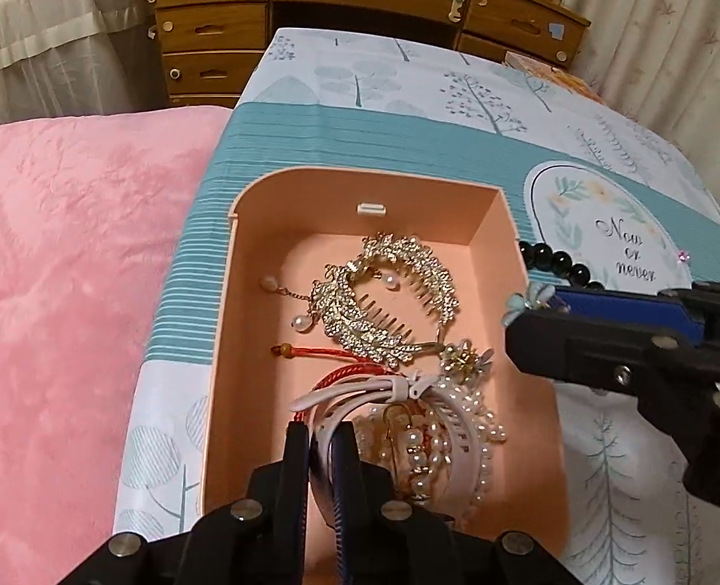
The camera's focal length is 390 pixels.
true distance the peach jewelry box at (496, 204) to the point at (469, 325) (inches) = 2.5
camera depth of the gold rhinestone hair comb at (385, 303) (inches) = 7.7
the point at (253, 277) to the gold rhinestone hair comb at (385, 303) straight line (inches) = 2.6
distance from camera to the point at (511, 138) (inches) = 12.6
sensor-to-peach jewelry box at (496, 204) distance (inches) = 7.5
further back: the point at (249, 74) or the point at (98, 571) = point at (249, 74)
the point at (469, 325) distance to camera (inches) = 7.7
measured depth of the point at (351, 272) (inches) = 7.7
